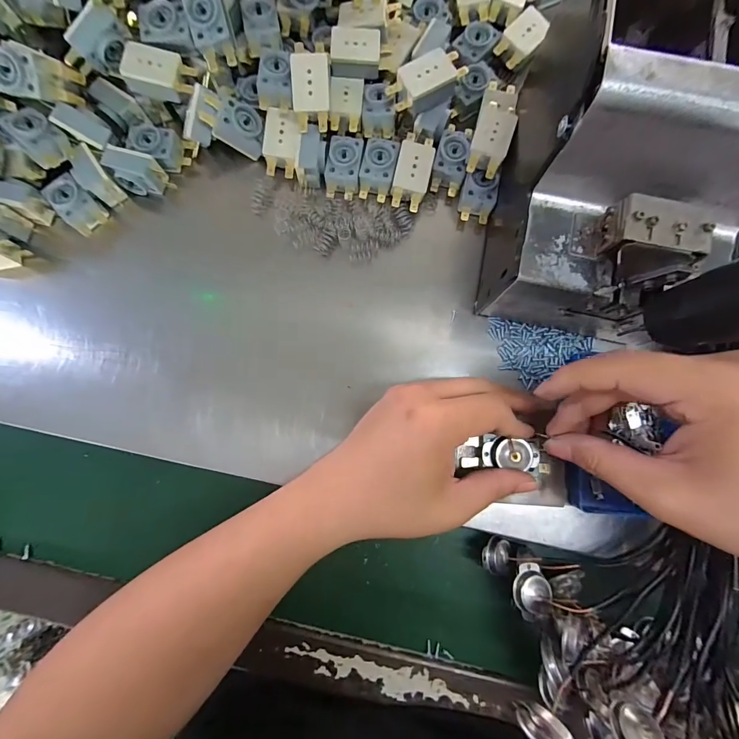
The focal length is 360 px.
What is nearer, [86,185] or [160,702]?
[160,702]

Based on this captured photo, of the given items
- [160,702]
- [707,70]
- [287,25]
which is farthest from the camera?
[287,25]

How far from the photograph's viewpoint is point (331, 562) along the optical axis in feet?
0.910

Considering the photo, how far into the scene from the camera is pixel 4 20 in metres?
0.250

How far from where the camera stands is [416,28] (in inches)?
11.44

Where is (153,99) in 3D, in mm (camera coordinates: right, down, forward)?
(-172, -215, 287)

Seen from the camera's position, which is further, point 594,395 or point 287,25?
point 287,25

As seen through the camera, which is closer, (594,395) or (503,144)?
(594,395)

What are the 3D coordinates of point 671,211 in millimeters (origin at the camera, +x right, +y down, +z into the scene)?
(152, -80, 183)

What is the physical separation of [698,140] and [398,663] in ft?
1.188

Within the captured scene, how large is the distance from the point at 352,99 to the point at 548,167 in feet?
0.584

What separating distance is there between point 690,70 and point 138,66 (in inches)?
13.28

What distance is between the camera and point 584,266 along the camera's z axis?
20.7cm

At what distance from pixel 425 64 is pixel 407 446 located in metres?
0.270

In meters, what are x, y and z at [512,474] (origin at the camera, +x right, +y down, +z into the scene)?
(0.088, 0.065, 0.224)

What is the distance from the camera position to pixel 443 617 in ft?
0.908

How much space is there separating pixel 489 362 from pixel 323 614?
23.1 cm

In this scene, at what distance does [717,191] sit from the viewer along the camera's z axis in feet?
0.612

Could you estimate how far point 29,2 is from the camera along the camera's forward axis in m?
0.251

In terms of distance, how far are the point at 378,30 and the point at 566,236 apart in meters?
0.221

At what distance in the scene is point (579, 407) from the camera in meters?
0.197

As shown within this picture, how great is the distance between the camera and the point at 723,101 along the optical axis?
149mm

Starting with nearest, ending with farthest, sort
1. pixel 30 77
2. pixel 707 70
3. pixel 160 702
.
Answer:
pixel 707 70 → pixel 160 702 → pixel 30 77
